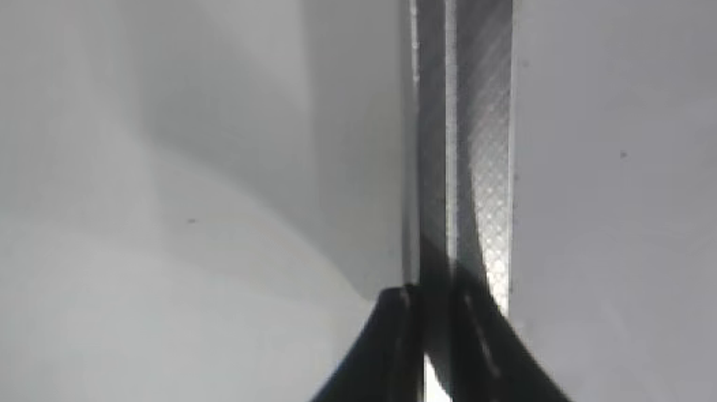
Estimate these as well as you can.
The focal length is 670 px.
<question>How far does the hand have to reach forward to get level with the grey frame strip at x=465, y=64 in inches? Just the number.</question>
<answer>0.6</answer>
<question>For the fingers to point straight at the grey frame strip at x=465, y=64, how much horizontal and vertical travel is needed in inches? Just the number. Count right and up as positive.</question>
<answer>[0.2, 2.0]</answer>
